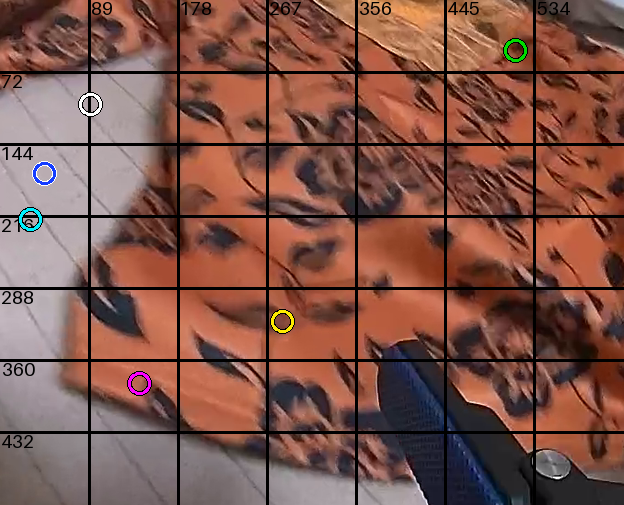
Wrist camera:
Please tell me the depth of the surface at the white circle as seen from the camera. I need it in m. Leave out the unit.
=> 0.344
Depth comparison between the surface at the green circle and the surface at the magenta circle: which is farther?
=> surface at the green circle
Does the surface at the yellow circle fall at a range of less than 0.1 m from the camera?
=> no
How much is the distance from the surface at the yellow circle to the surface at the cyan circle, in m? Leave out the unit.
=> 0.150
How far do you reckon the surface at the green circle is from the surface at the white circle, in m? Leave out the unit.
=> 0.372
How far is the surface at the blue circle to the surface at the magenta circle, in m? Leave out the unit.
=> 0.160
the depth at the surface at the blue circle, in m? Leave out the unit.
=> 0.302
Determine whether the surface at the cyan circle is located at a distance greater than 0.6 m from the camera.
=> no
